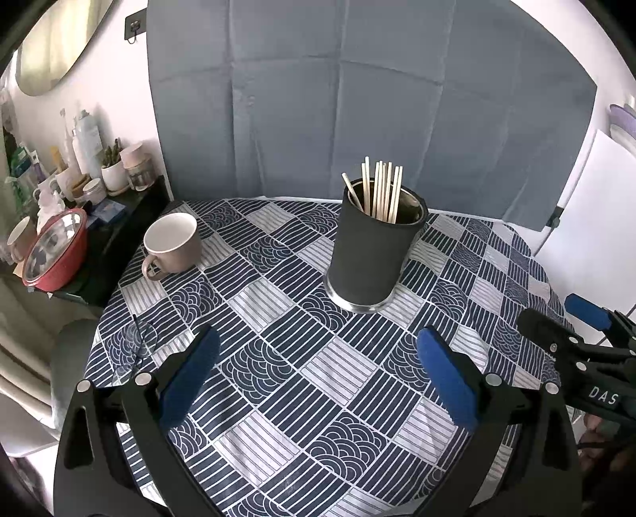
**Is the spot at x=210, y=159 out past 30 in from the camera?**
no

**Is the spot at x=411, y=205 out past 10 in from the camera?**
yes

**Is the spot at x=191, y=440 out past 4 in from the camera?**
yes

**Is the spot at x=279, y=94 out past 30 in from the camera?**
no

**Is the spot at x=266, y=152 out past 11 in from the camera?**
yes

**Is the spot at x=418, y=428 out past 22 in from the camera?**
no

